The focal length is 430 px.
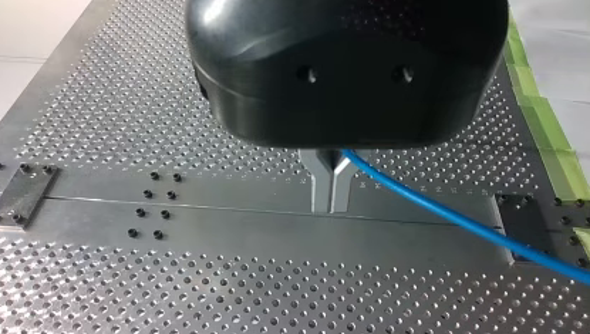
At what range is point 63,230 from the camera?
20.42 inches

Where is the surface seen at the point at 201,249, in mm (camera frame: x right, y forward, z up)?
(-110, 504, -97)

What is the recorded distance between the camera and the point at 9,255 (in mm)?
494

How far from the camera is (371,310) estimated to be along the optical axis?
18.10 inches

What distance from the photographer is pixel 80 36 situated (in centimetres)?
80.0

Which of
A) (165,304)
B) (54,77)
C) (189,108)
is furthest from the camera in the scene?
(54,77)

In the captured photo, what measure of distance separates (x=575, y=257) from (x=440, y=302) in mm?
180

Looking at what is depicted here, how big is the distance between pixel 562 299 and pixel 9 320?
588 millimetres

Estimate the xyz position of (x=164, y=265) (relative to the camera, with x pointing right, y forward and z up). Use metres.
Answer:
(-0.148, 0.489, -0.111)

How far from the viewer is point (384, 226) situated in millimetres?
530

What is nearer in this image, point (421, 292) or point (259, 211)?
point (421, 292)

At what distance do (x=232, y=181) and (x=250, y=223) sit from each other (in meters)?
0.07

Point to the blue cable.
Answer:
(448, 215)

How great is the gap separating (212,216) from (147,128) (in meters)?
0.20

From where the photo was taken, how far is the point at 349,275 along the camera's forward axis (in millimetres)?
488

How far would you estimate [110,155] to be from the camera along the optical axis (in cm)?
60.3

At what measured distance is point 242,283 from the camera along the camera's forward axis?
479mm

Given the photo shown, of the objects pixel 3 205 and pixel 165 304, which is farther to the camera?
pixel 3 205
